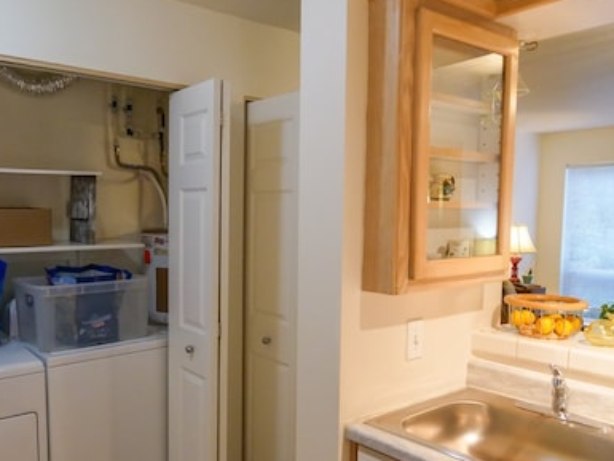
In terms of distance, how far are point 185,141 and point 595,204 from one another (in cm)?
236

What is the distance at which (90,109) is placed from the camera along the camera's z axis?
2746 millimetres

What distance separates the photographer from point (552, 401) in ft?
5.72

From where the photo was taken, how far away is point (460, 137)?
1.80m

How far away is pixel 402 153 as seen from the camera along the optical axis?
1510mm

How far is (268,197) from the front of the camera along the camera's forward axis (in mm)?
2499

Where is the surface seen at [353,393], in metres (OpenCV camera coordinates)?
(0.13, 0.47, 1.58)

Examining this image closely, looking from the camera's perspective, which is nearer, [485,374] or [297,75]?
[485,374]

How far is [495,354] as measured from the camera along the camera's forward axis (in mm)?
1972

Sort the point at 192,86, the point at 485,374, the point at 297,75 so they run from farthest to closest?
1. the point at 297,75
2. the point at 192,86
3. the point at 485,374

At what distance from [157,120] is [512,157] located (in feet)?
6.16

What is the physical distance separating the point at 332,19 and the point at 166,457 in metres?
1.97

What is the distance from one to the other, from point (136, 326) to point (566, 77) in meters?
2.73

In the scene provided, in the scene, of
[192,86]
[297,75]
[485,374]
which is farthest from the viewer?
[297,75]

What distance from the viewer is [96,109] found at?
2766 mm

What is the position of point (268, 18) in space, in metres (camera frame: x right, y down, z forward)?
(-0.19, -0.96, 2.57)

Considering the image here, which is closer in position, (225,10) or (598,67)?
(225,10)

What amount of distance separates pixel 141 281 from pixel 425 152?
4.80 feet

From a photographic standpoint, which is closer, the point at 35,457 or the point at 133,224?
the point at 35,457

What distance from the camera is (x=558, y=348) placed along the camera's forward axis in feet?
6.04

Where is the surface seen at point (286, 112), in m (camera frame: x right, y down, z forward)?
(-0.10, -0.49, 2.38)

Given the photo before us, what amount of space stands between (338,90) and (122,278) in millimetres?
1446

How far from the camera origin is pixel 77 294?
2.24 metres
